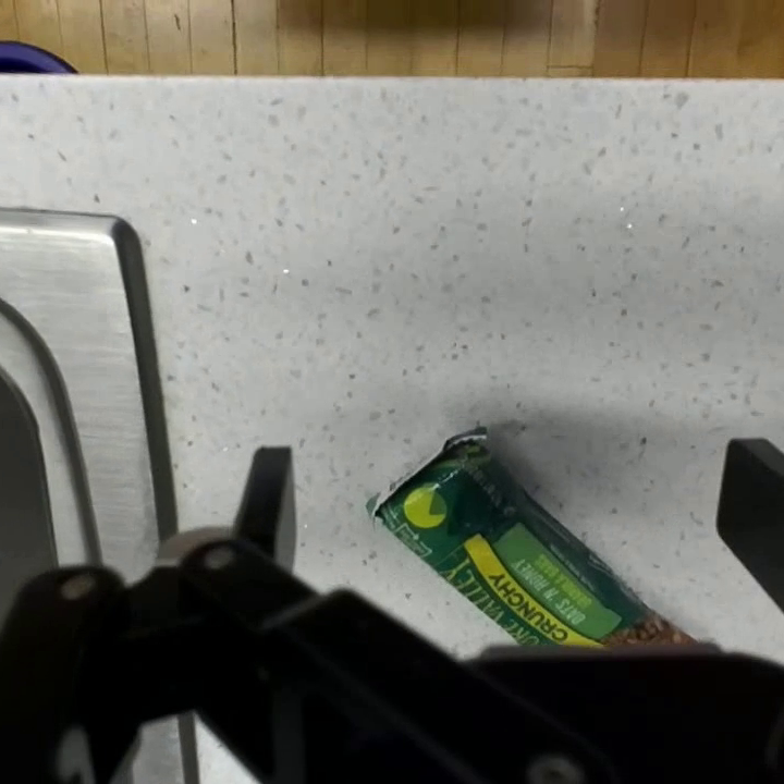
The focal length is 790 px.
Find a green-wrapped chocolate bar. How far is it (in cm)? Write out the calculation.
Pixel: (460, 513)
Opposite edges: (488, 615), (570, 534)
Size in the image = √((570 − 488)² + (615 − 534)²) = 115 px
True size ≈ 4.0 cm
Distance from the camera = focal length × true size / size in the image = 790 × 4.0 / 115 = 27.5 cm
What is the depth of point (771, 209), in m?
0.24
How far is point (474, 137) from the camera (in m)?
0.24
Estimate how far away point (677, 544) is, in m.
0.29
